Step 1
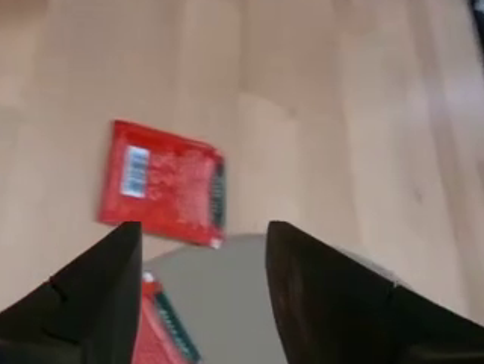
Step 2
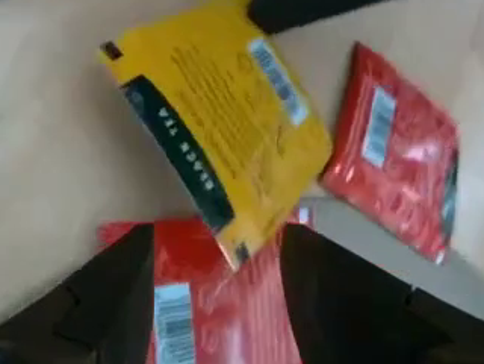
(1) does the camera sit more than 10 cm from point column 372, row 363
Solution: no
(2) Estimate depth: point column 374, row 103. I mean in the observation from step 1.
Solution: around 41.4 cm
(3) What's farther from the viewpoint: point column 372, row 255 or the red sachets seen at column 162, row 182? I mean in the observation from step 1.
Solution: point column 372, row 255
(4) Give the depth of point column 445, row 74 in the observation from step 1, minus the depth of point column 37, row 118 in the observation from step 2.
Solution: 36.3 cm
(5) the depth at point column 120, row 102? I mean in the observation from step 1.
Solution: around 29.1 cm
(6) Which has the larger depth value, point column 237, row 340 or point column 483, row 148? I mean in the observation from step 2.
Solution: point column 483, row 148
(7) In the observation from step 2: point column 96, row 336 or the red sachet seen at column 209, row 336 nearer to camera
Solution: point column 96, row 336
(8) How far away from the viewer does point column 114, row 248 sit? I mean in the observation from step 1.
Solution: around 8.7 cm
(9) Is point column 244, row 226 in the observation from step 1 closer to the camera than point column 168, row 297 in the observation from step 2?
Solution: no
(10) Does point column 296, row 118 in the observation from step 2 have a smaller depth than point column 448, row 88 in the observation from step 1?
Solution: yes
